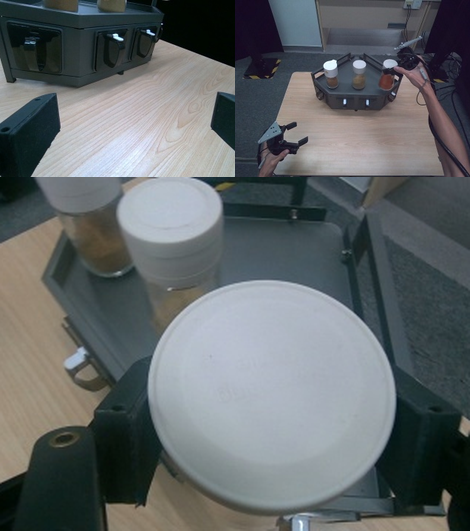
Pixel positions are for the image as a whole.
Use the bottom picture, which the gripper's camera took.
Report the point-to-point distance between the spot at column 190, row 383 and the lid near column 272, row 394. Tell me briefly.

Somewhere around 2.1 centimeters.

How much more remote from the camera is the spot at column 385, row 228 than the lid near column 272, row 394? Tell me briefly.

Looks like 152.4 centimeters.

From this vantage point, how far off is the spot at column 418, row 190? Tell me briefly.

That's 174.8 centimeters.

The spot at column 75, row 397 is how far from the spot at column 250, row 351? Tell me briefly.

Close to 34.9 centimeters.

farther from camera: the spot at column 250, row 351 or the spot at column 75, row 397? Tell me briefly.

The spot at column 75, row 397 is more distant.

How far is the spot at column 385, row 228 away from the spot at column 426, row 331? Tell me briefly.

approx 60.3 centimeters

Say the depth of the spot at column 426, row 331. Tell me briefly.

133.2 centimeters.

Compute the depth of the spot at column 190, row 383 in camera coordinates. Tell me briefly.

Estimated at 8.2 centimeters.

